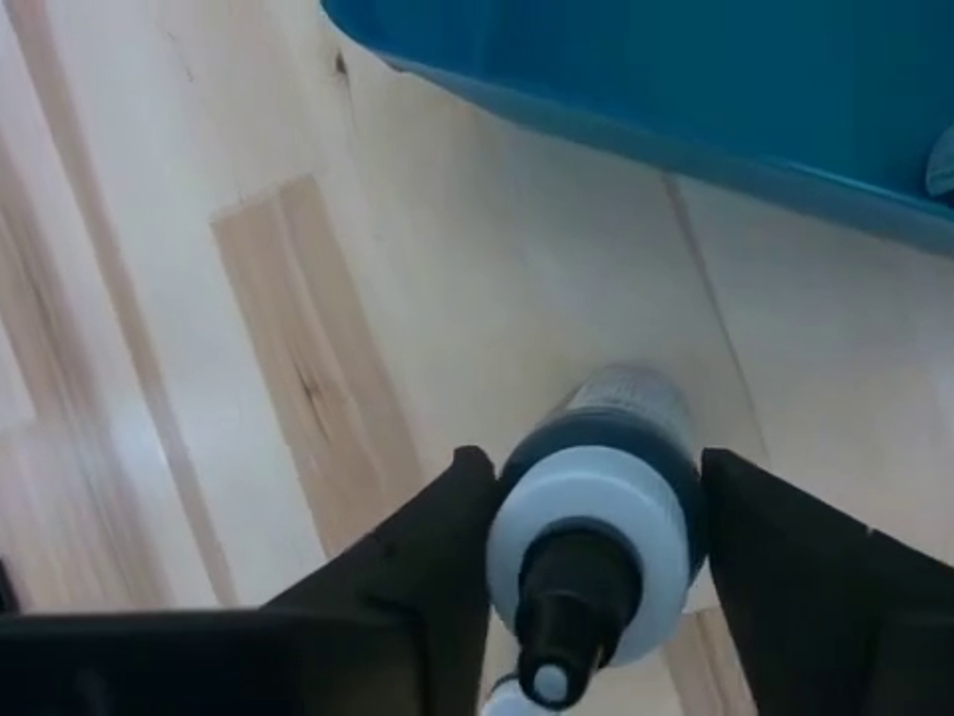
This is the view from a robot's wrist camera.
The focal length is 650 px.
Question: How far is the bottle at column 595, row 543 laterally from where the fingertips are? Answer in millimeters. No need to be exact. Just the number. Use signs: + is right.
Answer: -3

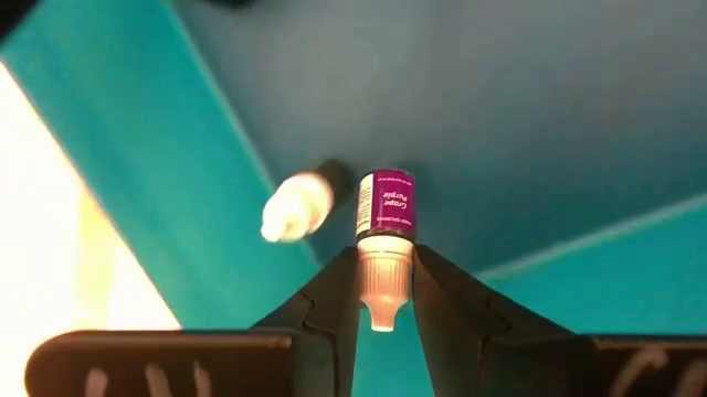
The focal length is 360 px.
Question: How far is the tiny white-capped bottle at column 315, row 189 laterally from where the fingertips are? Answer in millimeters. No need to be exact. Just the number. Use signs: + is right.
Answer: -22

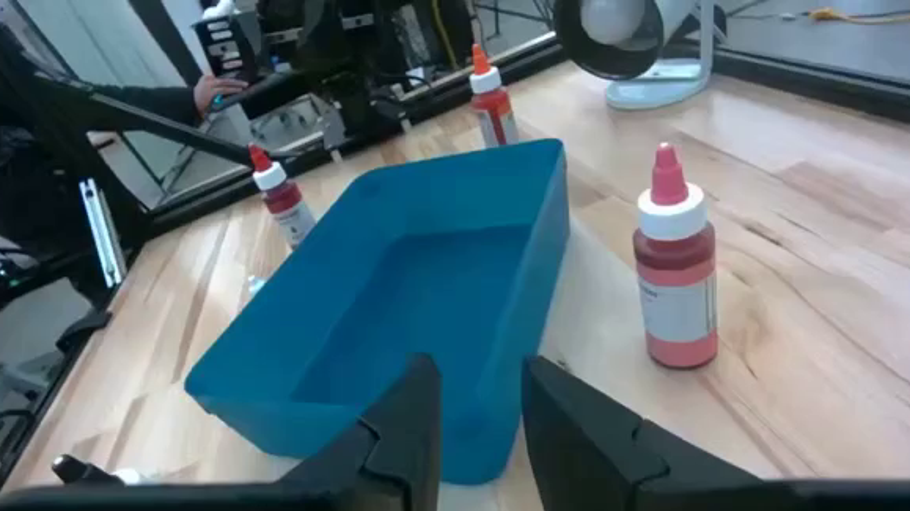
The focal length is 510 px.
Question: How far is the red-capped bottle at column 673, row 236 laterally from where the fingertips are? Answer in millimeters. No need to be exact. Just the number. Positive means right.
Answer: 94

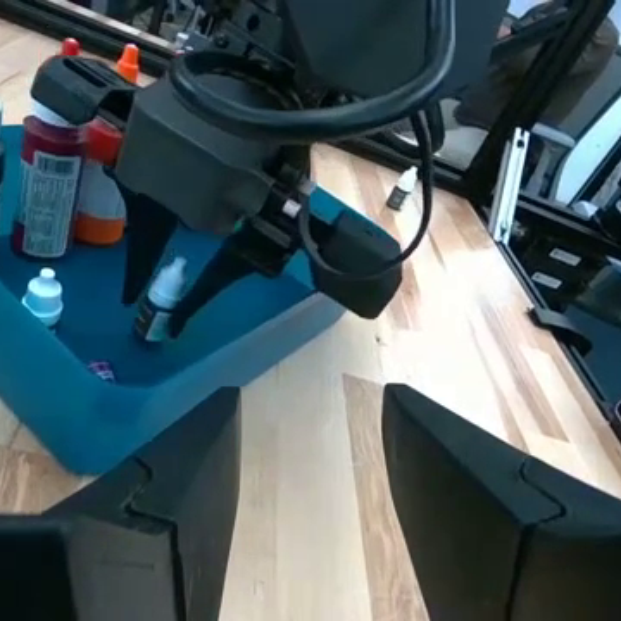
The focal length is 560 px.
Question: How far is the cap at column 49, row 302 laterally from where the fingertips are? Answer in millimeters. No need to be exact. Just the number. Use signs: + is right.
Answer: -109

